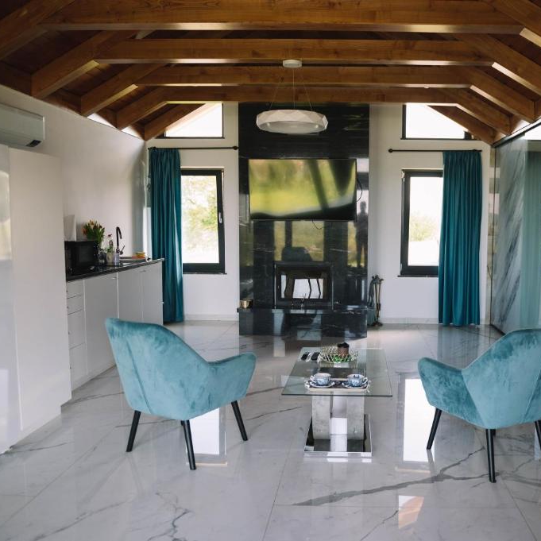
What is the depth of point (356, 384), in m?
3.243
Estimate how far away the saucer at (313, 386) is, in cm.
322.7
